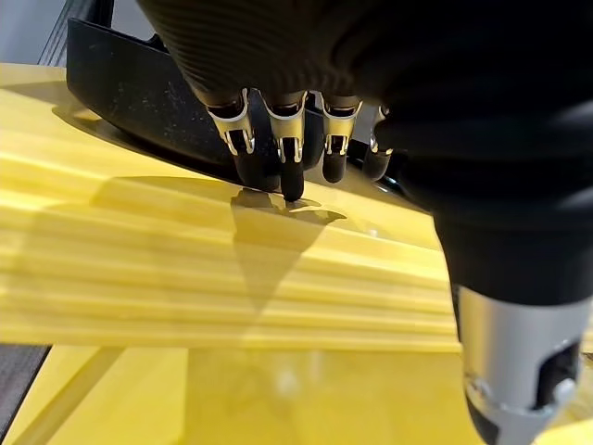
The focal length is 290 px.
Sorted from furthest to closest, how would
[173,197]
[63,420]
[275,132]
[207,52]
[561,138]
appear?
[63,420], [275,132], [173,197], [207,52], [561,138]

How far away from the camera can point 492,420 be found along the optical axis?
64 mm

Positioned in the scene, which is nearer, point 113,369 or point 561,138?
point 561,138

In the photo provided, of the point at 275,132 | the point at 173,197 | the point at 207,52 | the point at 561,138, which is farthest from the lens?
the point at 275,132

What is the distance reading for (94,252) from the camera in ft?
0.295

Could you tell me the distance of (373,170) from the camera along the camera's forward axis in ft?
0.582

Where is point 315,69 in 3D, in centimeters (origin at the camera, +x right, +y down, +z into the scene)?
(0.3, -4.2, 7.3)

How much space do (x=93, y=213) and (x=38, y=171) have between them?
0.73 inches

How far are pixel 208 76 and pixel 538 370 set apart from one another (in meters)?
0.109

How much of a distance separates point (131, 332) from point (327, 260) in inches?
2.98

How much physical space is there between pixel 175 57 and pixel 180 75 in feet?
0.322

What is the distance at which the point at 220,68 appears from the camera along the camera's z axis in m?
0.080

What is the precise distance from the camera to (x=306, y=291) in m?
0.117

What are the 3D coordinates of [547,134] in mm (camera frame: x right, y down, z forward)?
(35, -15, 42)

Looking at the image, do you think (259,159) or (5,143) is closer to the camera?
(5,143)

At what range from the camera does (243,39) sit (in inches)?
2.61

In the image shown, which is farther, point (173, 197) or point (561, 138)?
point (173, 197)

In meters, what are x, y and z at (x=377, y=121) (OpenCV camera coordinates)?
(0.017, -0.026, 0.065)

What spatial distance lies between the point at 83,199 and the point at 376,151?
0.446ft

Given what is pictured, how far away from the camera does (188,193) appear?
0.098 meters

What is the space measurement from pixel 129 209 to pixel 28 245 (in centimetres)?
2.9

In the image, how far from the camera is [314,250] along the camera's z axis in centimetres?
11.3

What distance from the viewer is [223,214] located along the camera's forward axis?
10.1 cm
